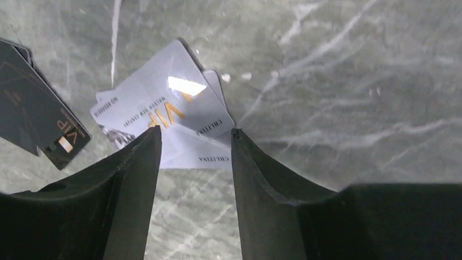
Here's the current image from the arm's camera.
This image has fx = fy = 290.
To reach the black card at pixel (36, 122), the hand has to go left.
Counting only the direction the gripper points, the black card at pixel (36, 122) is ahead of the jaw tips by 0.044 meters.
